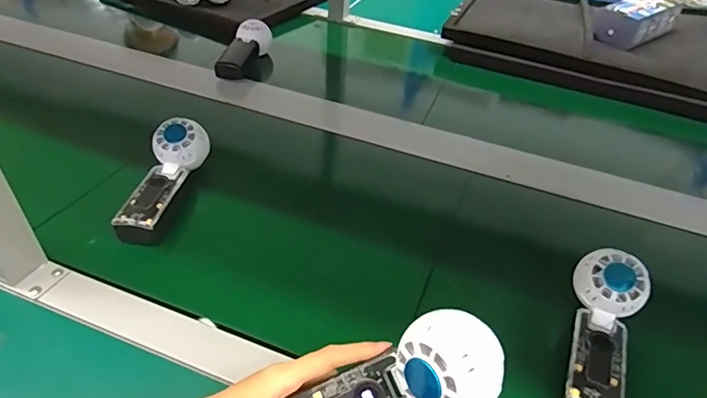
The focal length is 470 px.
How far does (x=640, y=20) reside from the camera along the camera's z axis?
0.901 meters

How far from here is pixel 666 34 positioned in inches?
38.41

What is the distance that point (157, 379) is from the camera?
0.402 meters

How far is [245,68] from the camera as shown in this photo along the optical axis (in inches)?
31.60

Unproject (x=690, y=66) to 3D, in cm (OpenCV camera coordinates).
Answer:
(64.9, -25.5, 89.5)

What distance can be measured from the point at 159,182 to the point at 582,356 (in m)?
0.468

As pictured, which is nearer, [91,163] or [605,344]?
[605,344]

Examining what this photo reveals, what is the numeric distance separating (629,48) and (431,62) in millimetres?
394

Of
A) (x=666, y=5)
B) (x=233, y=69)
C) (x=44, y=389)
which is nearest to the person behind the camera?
(x=44, y=389)

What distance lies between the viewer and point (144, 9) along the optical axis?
3.453 ft

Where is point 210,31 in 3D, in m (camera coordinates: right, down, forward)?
(-0.323, -0.376, 1.063)

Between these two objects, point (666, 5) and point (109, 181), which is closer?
point (109, 181)

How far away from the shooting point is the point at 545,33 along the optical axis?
37.62 inches

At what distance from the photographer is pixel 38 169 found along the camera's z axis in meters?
0.562

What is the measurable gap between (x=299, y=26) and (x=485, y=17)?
1.338 ft

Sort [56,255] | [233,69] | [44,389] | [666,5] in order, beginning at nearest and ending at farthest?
[44,389] → [56,255] → [233,69] → [666,5]

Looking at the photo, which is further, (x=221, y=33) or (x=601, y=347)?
(x=221, y=33)

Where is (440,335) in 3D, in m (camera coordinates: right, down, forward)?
(0.051, 0.080, 0.272)

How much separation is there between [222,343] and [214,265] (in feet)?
0.390

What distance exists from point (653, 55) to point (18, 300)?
3.546 feet

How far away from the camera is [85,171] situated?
1.927 ft

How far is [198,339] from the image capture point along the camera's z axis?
1.399 ft

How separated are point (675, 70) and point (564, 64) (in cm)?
22.8
